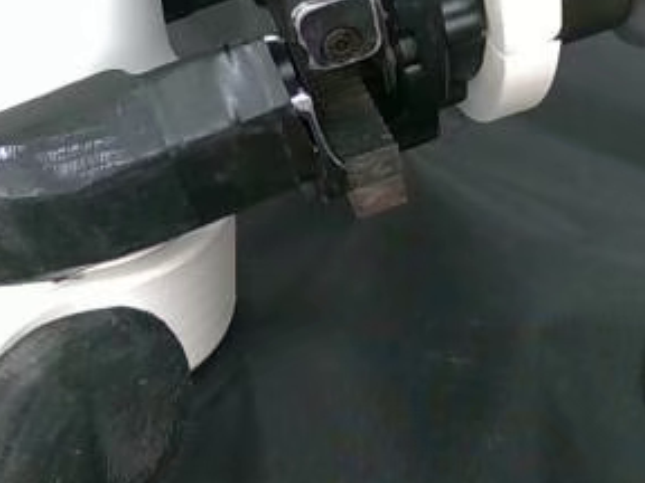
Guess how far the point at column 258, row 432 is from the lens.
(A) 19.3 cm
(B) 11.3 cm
(A) 19.3 cm
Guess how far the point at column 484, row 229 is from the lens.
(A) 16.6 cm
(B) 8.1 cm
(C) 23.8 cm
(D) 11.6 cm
(C) 23.8 cm
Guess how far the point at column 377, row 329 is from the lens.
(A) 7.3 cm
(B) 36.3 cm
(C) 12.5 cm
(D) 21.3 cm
(D) 21.3 cm
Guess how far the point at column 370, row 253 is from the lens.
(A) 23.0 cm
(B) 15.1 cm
(A) 23.0 cm
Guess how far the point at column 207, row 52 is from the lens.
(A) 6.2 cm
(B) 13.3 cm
(B) 13.3 cm
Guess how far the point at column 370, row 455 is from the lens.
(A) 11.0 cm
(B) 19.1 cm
(B) 19.1 cm
